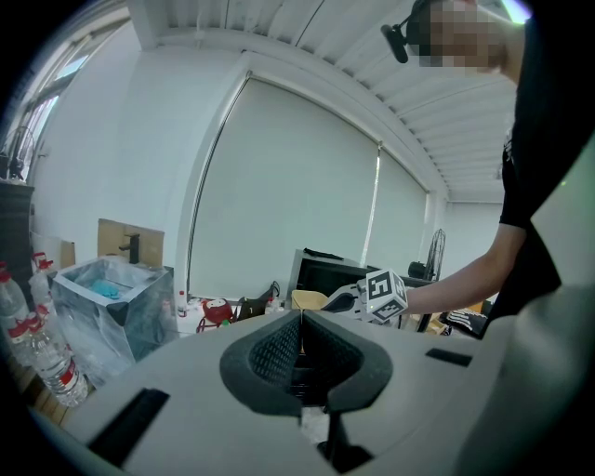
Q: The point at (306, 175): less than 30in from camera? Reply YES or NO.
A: NO
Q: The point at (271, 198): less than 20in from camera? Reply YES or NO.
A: NO
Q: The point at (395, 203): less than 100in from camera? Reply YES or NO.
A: YES
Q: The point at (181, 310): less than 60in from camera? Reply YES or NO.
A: YES
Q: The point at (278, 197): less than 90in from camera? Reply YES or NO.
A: YES
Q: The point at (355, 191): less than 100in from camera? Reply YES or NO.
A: YES
